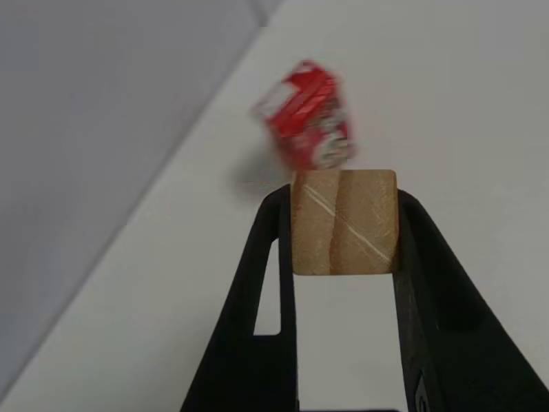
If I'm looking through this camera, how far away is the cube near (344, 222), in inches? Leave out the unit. 3.5
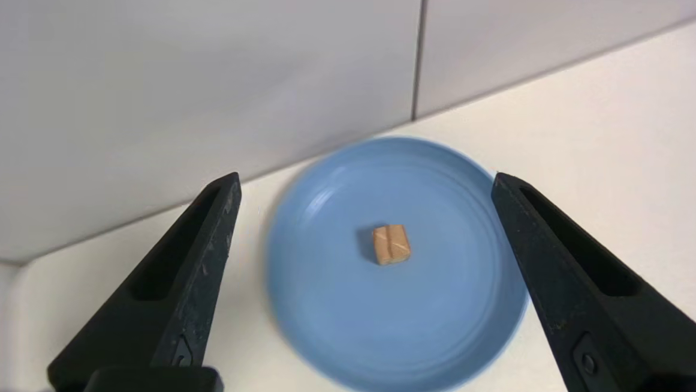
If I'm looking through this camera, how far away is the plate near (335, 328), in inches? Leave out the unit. 12.1
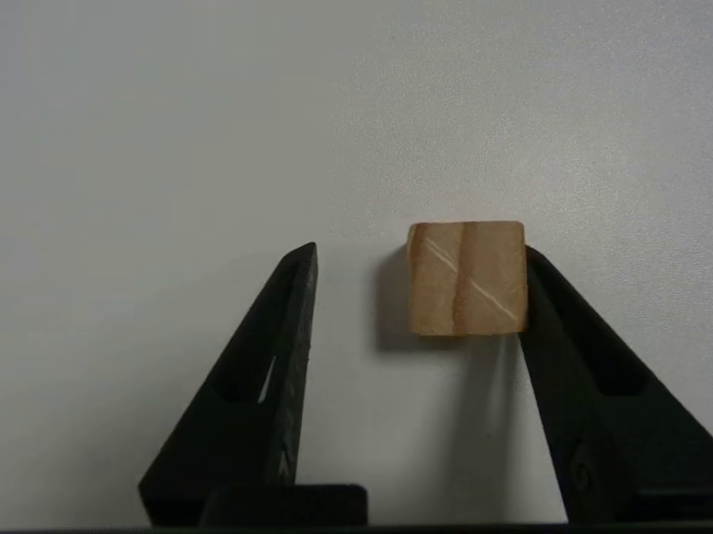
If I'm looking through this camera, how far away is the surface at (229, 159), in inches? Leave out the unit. 5.4
